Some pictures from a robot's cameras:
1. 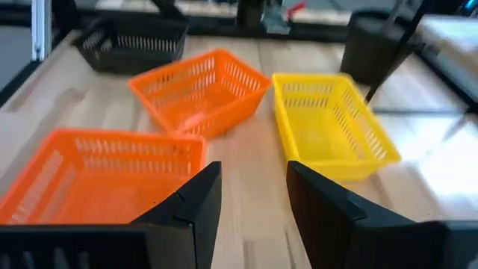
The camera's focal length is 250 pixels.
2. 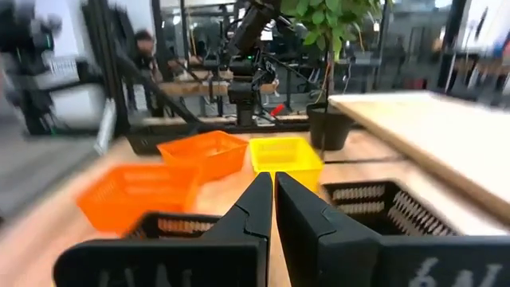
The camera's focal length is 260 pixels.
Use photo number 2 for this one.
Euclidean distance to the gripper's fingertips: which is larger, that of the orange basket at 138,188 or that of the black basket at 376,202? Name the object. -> orange basket
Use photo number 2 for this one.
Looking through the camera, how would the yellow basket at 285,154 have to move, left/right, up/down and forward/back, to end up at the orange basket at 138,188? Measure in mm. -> left: 261; down: 52; back: 112
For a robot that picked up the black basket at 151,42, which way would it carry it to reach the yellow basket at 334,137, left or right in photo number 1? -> right
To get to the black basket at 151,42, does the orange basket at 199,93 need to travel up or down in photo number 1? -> up
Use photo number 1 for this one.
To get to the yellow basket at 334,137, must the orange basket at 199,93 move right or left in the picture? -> right
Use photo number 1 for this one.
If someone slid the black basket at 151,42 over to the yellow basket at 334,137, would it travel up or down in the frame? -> down
